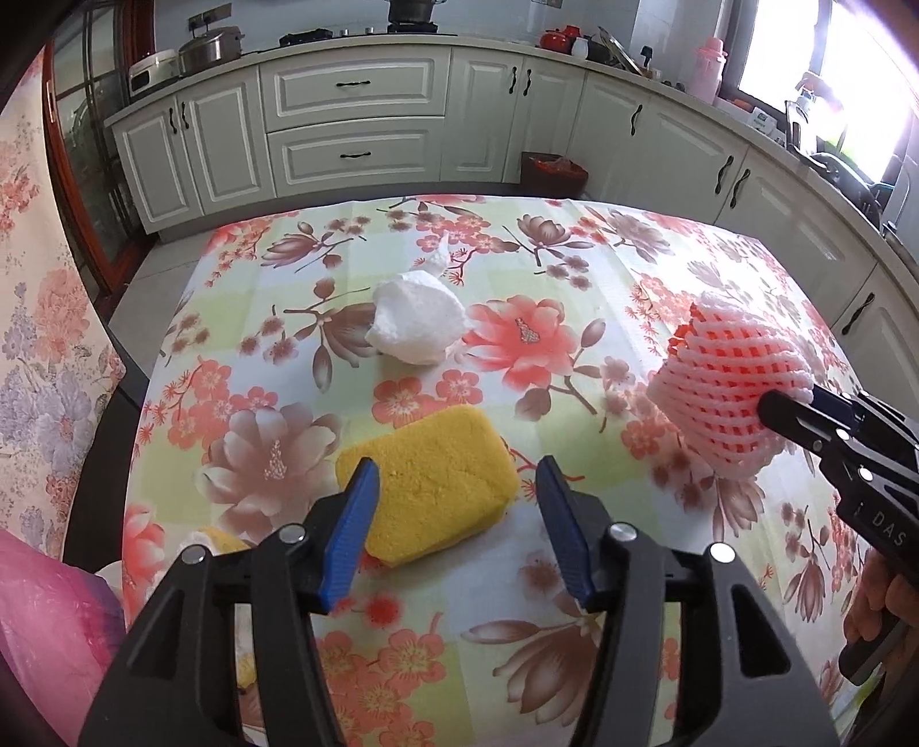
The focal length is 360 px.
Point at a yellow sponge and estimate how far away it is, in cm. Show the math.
Pixel: (448, 478)
Endpoints: (407, 425), (454, 543)
Size in pixels = √((454 - 407)² + (543 - 425)²) = 127 px
True size ≈ 5.1 cm
Distance = focal length · true size / size in pixels = 360 · 5.1 / 127 = 14.5 cm
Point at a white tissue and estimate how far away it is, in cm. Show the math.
Pixel: (419, 317)
Endpoints: (374, 318), (455, 296)
Size in pixels = √((455 - 374)² + (318 - 296)²) = 84 px
True size ≈ 3.9 cm
Distance = focal length · true size / size in pixels = 360 · 3.9 / 84 = 16.7 cm
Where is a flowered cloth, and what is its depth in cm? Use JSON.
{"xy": [460, 647], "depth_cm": 11.8}
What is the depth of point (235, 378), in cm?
18.1
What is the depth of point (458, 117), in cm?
116.0
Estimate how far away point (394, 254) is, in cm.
25.4
